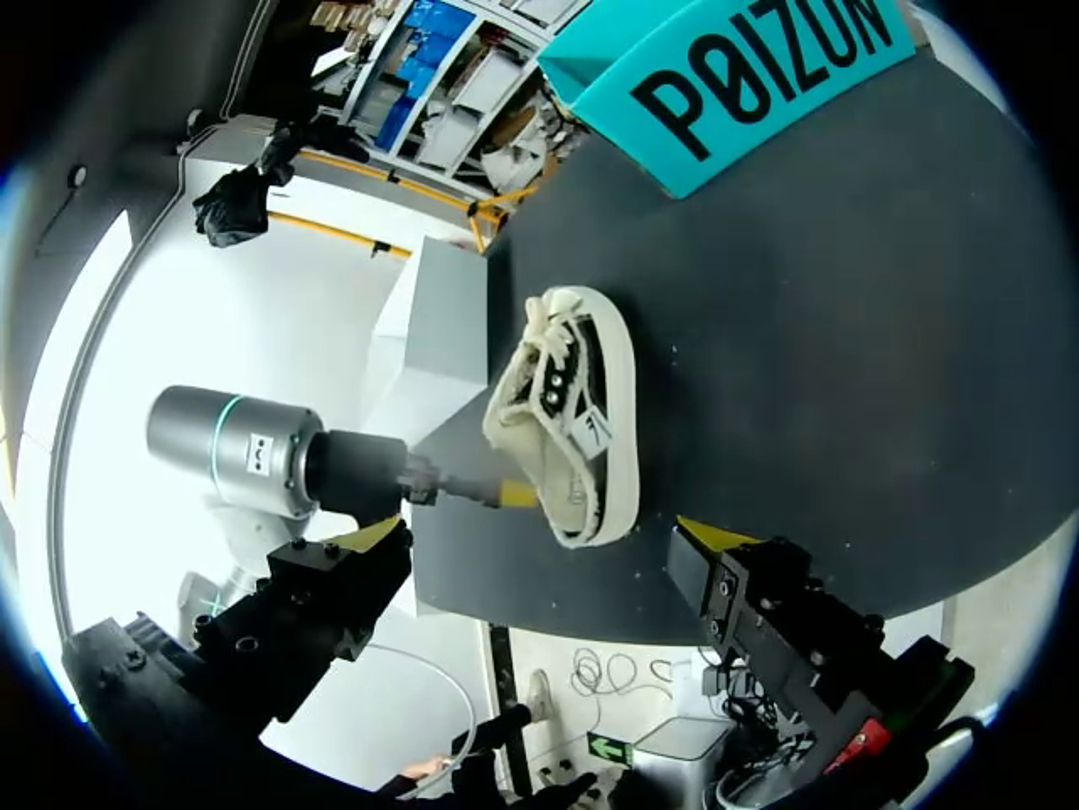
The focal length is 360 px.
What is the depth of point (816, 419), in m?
0.184
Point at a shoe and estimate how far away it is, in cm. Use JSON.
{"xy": [563, 404], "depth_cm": 29.0}
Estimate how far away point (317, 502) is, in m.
0.240
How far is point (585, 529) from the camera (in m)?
0.278
